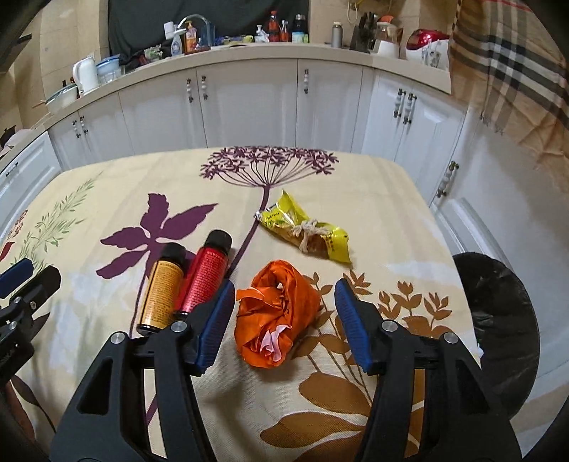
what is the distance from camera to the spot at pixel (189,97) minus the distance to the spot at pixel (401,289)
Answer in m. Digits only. 0.636
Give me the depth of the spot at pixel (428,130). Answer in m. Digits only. 0.510
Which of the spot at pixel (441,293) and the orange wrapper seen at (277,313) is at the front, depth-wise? orange wrapper seen at (277,313)
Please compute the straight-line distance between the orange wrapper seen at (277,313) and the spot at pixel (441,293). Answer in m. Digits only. 0.127
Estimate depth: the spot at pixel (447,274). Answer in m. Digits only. 0.142
